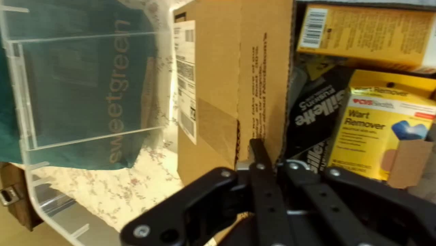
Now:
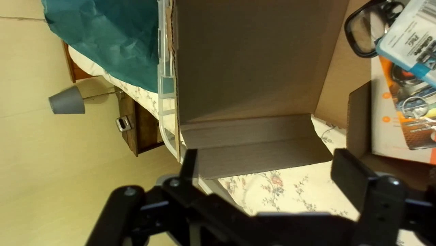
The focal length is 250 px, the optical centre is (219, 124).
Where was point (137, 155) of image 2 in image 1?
[31, 229]
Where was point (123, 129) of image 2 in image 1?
[8, 202]
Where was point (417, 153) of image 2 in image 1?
hidden
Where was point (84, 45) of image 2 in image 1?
out of view
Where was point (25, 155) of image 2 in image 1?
out of view
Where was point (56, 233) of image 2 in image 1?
out of view
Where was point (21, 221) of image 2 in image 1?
out of view
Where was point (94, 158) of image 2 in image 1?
out of view
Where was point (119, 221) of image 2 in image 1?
on the gripper
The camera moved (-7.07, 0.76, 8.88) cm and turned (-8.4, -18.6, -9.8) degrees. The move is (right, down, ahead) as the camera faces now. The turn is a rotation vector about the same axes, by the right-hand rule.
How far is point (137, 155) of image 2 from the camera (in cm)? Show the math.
In image 1: (31, 229)
Lens distortion: small
Without the rotation = (31, 229) rotated by (8.4, 18.6, 9.8) degrees = (131, 155)
Shift in x = 131 - 137 = -6 px, too small to triangulate
Depth ≈ 213.7 cm
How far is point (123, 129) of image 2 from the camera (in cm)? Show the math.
In image 1: (8, 202)
Lens distortion: small
Without the rotation = (8, 202) rotated by (8.4, 18.6, 9.8) degrees = (118, 130)
Shift in x = 118 - 123 = -5 px, too small to triangulate
Depth ≈ 194.9 cm
